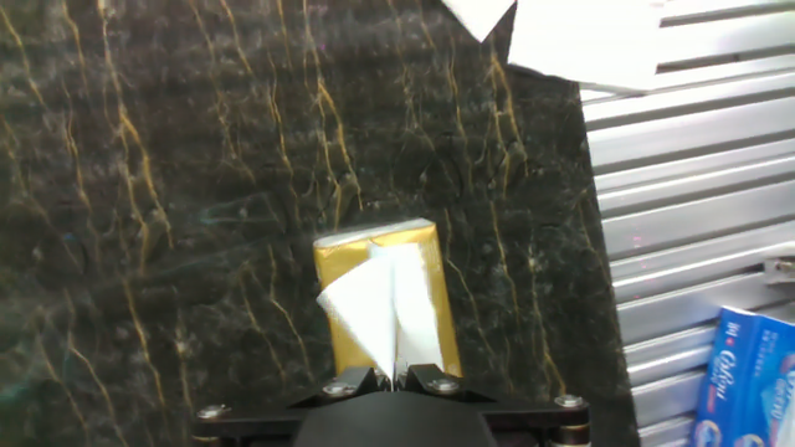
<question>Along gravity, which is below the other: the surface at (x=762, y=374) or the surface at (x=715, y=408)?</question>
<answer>the surface at (x=715, y=408)</answer>
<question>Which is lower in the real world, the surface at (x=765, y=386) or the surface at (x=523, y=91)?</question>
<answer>the surface at (x=523, y=91)</answer>
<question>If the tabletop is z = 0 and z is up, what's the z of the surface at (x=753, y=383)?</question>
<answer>4.2 cm</answer>
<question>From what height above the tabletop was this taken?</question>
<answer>45.5 cm</answer>
